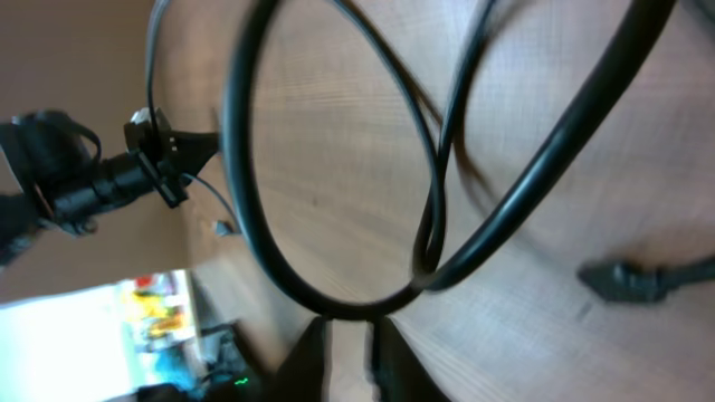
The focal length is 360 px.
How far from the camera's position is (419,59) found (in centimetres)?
17.7

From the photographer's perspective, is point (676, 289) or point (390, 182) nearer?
point (676, 289)

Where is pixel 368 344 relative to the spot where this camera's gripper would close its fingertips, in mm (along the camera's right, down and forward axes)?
(11, 71, 169)

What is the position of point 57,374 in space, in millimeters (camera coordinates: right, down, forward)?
(-1760, 1038, 2131)

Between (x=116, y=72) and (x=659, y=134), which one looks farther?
(x=116, y=72)

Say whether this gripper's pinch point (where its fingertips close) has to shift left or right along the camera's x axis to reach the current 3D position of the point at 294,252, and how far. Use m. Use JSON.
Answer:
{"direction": "left", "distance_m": 0.057}

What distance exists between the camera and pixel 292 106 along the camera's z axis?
0.30 m

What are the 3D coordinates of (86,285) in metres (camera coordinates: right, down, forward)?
(-0.611, 0.195, 0.820)

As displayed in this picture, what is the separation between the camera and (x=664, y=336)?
0.11 m

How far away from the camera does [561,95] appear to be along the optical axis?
0.13 meters

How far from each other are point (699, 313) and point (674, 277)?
11mm

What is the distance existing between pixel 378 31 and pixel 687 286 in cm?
17.3

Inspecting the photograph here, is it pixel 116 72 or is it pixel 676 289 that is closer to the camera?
pixel 676 289

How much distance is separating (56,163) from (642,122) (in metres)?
0.50

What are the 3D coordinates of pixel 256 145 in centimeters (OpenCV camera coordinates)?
(-10.5, -5.8, 38.8)

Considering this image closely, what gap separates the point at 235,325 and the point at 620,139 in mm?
612

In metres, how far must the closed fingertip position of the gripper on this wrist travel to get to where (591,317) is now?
0.09

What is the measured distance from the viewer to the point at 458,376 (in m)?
0.19

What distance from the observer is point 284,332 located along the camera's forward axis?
41.6 cm

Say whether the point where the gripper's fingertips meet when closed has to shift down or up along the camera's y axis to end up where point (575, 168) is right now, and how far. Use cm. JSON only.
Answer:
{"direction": "up", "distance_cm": 4.6}

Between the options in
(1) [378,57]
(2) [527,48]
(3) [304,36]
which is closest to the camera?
(2) [527,48]

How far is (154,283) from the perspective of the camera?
6.963 ft

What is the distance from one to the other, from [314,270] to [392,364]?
0.848 feet

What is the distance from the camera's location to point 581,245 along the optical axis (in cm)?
12.9

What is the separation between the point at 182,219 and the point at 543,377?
92.8 centimetres

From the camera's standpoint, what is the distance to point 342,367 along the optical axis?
0.999 ft

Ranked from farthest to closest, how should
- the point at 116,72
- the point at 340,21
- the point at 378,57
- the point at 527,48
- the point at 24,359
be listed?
the point at 24,359 > the point at 116,72 > the point at 340,21 > the point at 378,57 > the point at 527,48
